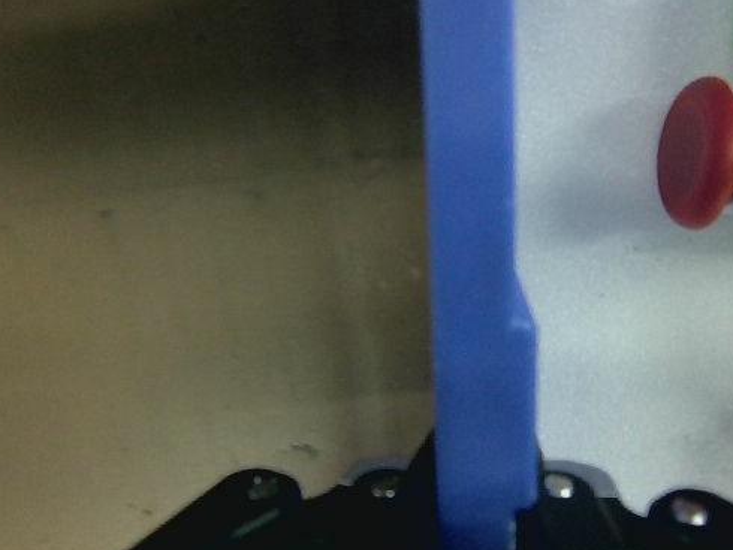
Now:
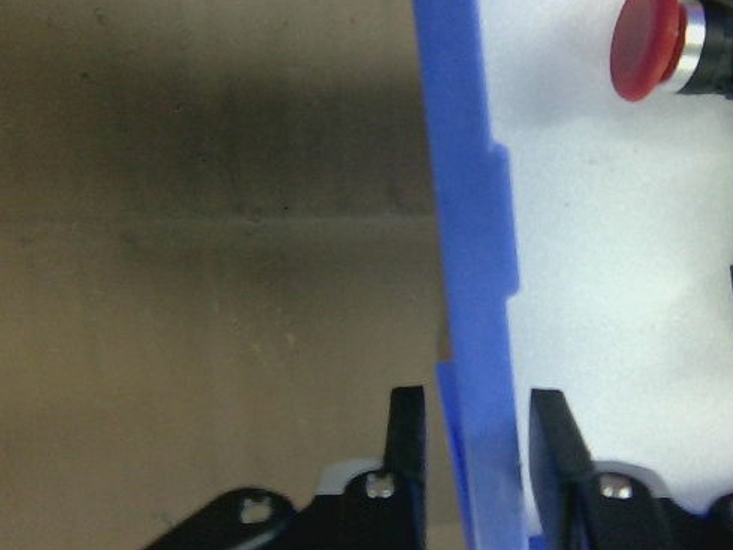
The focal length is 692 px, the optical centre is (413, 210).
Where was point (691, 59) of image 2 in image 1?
moved
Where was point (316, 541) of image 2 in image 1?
on the gripper
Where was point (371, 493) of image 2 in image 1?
on the gripper
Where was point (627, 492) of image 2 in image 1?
on the gripper
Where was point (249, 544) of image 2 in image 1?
on the gripper
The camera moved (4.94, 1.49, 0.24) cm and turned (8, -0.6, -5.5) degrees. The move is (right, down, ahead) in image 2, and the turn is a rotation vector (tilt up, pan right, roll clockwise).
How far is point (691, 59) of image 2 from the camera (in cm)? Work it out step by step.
In image 1: it moved, so can't triangulate
Depth ≈ 20.0 cm
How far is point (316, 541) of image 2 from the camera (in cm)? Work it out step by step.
In image 1: it moves with the camera, so can't triangulate
Depth ≈ 10.2 cm
